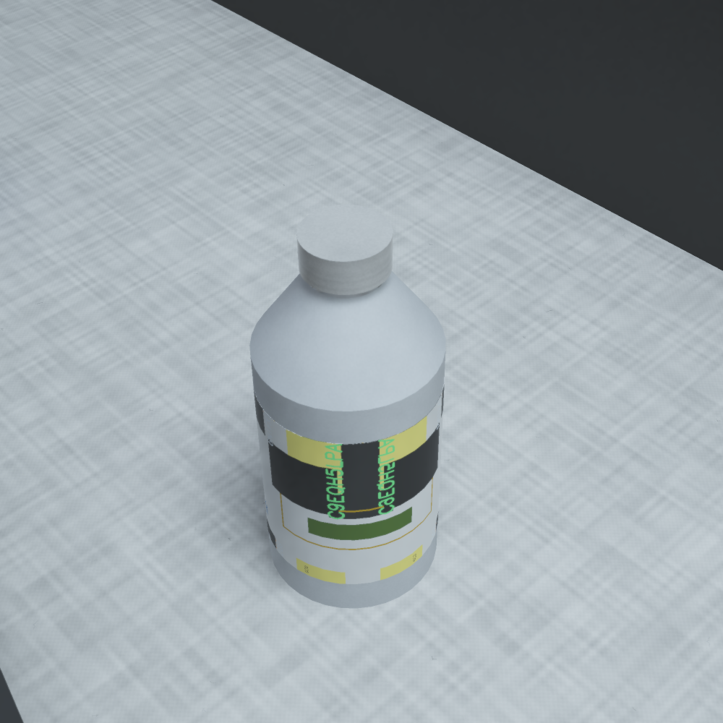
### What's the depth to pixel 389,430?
386 mm

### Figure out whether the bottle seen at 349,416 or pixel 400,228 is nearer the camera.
the bottle seen at 349,416

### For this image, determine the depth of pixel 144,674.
426 mm

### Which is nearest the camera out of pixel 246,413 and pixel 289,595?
pixel 289,595

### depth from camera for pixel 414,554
440 mm

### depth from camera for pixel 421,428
396 mm

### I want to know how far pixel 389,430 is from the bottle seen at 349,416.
16 mm

